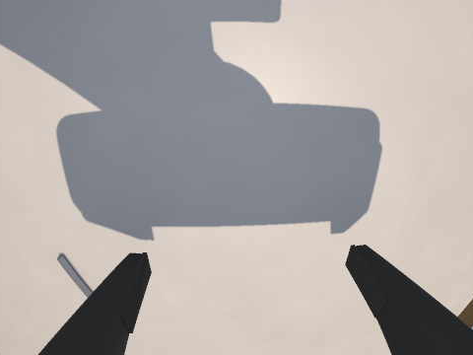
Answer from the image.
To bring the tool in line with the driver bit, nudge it left.
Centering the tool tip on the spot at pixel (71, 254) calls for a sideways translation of five inches left.
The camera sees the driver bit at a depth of six inches.
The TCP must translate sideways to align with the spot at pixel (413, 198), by four inches right.
